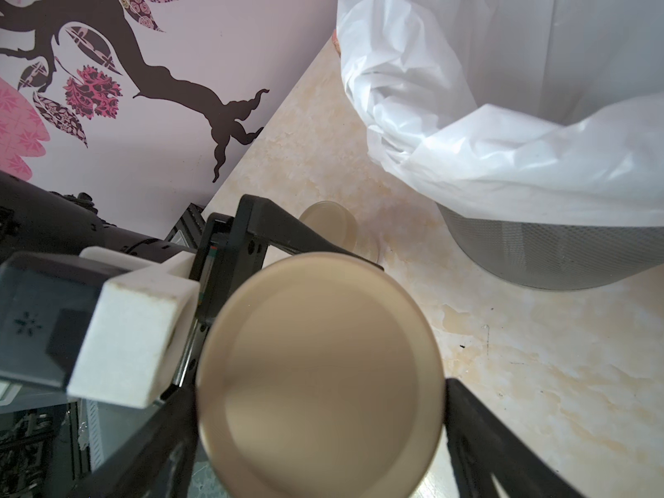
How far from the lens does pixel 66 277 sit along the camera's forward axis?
72mm

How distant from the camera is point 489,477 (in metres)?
0.081

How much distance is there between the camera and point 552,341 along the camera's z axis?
0.306m

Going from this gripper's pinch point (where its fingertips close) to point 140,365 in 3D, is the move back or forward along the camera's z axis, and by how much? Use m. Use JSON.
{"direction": "back", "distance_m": 0.022}

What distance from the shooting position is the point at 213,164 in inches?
27.20

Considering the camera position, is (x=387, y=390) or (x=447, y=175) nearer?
(x=387, y=390)

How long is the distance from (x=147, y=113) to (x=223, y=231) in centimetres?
55.7

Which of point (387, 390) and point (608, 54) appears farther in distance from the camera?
point (608, 54)

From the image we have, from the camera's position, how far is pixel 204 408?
0.290ft

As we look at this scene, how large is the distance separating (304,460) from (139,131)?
673 mm

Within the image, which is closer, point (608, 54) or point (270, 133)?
point (608, 54)

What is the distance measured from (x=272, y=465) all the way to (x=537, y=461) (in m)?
0.070

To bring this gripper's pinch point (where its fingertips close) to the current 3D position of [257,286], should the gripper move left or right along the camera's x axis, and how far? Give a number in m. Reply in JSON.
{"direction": "left", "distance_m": 0.022}

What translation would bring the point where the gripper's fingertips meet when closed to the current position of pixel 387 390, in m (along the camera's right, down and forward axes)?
(0.021, -0.006, -0.006)

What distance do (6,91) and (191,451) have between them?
645 millimetres

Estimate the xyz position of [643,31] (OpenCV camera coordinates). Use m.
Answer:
(0.229, -0.149, 0.209)

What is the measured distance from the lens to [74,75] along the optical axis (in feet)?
1.479

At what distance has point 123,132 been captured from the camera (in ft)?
1.769

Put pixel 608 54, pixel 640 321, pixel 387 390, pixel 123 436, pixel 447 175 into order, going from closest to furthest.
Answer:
pixel 387 390 < pixel 447 175 < pixel 608 54 < pixel 640 321 < pixel 123 436

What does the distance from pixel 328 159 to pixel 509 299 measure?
0.355 metres

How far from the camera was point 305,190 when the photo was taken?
1.740 feet

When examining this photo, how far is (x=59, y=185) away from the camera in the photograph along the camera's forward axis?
0.521 m

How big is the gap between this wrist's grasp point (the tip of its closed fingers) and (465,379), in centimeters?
29.7

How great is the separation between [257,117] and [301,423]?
28.48 inches

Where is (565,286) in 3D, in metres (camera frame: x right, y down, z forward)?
(0.235, 0.035, 0.293)

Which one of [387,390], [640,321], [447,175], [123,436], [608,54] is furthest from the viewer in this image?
[123,436]

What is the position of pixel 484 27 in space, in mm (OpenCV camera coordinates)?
(127, -173, 233)
